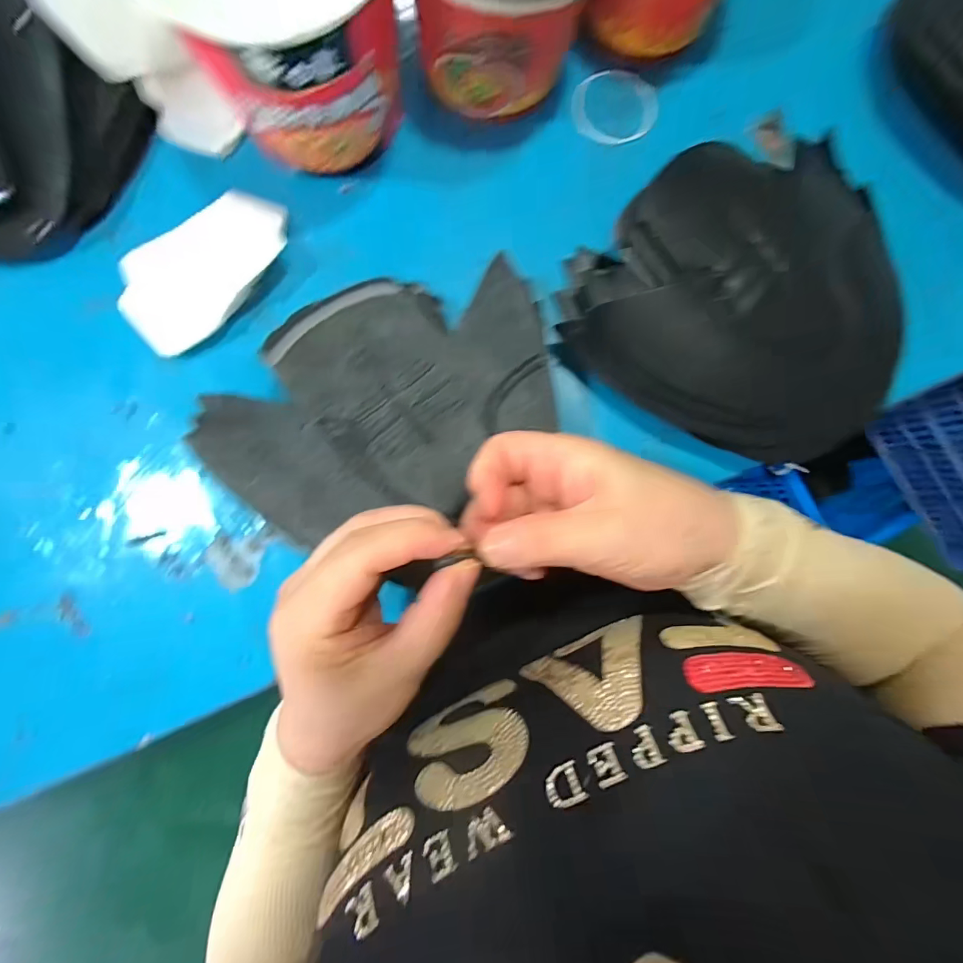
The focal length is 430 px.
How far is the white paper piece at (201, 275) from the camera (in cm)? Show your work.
Endpoints: (121, 315), (287, 214)
Actual size ~ 12.2 cm
Size in the image = sqrt((287 - 121)**2 + (315 - 214)**2) = 194 px
Depth = focal length * actual size / size in the image = 430 * 12.2 / 194 = 27.0 cm
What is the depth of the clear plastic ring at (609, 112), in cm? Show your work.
Endpoints: (571, 108), (658, 108)
Actual size ~ 6.3 cm
Size in the image = 658 - 571 = 87 px
Depth = focal length * actual size / size in the image = 430 * 6.3 / 87 = 31.1 cm
